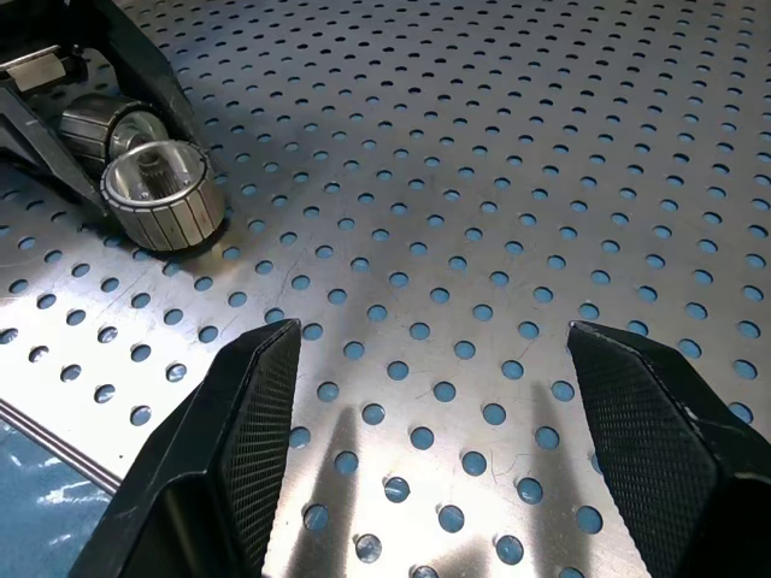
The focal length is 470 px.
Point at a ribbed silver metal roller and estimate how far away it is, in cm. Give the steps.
Location: (159, 189)
Edges: (136, 148), (196, 244)
Size in pixels = sqrt((196 - 136)**2 + (244 - 148)**2) = 113 px
Actual size ~ 4.3 cm
Distance = focal length * actual size / size in pixels = 470 * 4.3 / 113 = 17.9 cm
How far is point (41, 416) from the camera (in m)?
0.143
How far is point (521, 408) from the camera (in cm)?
14.1
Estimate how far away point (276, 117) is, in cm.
23.3
